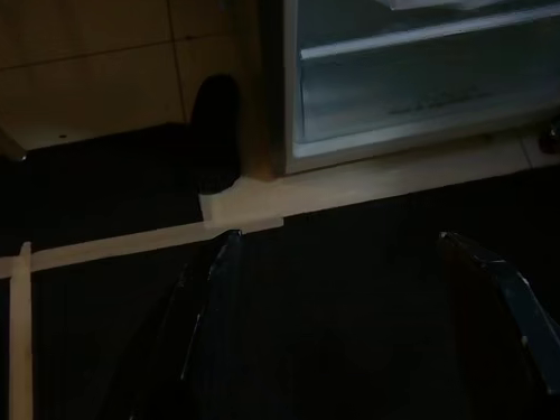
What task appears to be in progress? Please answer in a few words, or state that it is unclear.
Unclear; nothing is being grasped.
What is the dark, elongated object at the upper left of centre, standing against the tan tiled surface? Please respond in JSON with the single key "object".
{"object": "shoe"}
Which is at a greater distance from the camera, the spot at pixel column 274, row 22 or the spot seen at column 367, row 249? Use a full sentence.
Out of the spot at pixel column 274, row 22 and the spot seen at column 367, row 249, the one further from the camera is the spot seen at column 367, row 249.
Give the depth of the spot at pixel column 485, row 279 relative to the camera. I need it in mm. Use a full sentence.
The range from the camera to the spot at pixel column 485, row 279 is 83 mm.
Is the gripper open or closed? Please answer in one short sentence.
The gripper is open.
Please tell me the depth of the spot at pixel column 186, row 82 as seen from the camera. I need it in mm. Use a full sentence.
The spot at pixel column 186, row 82 is at a depth of 650 mm.
